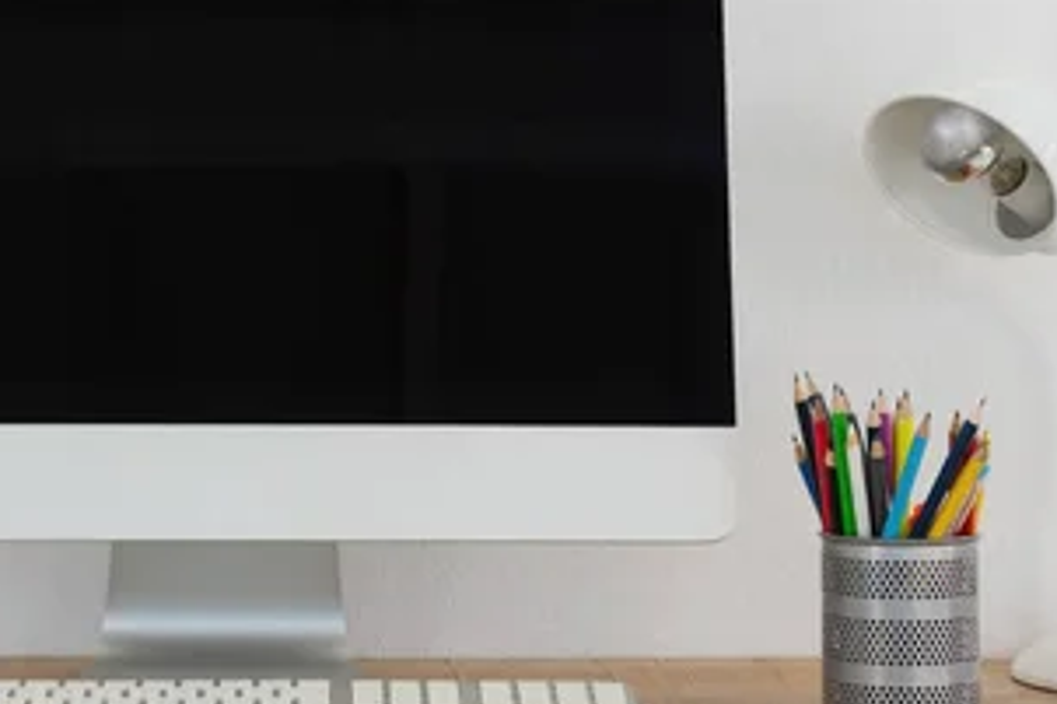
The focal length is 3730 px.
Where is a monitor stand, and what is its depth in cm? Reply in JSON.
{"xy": [222, 611], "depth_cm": 222.6}
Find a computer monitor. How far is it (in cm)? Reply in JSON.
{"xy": [222, 208], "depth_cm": 221.5}
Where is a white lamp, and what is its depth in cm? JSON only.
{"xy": [1006, 211], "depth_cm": 229.8}
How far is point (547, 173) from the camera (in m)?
2.216
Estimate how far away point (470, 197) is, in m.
2.213
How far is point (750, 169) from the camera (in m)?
2.417
